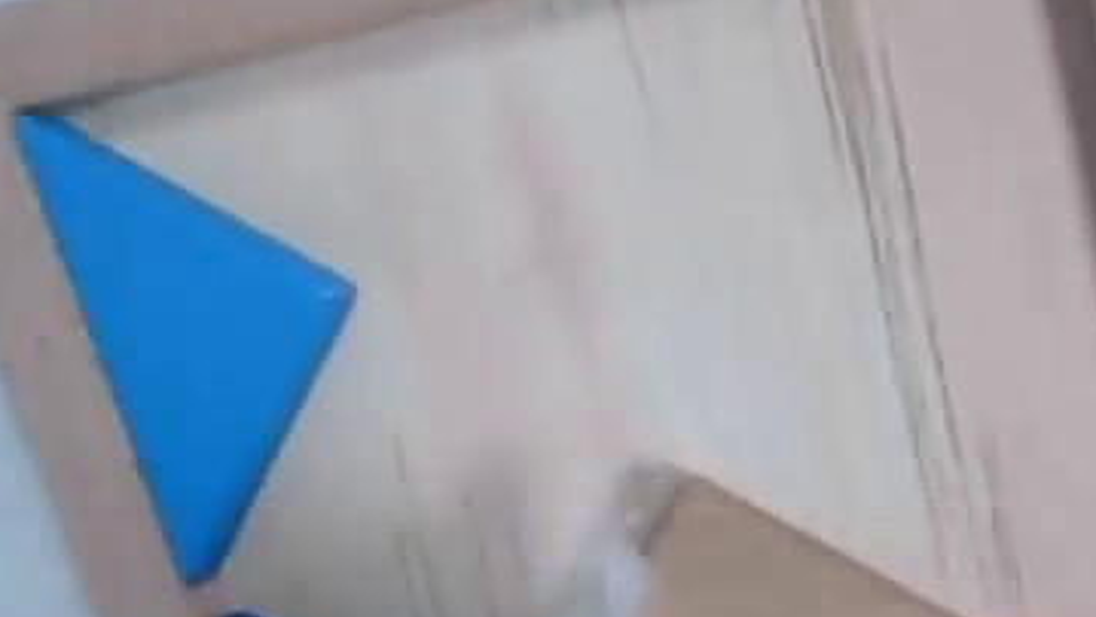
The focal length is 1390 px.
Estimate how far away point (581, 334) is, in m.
0.130
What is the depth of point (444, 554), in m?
0.135
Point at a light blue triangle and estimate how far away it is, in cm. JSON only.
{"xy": [212, 322], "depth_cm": 12.7}
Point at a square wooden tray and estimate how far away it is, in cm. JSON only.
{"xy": [767, 145], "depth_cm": 12.5}
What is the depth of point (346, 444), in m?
0.133
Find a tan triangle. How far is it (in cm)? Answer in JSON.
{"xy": [767, 612], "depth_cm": 13.6}
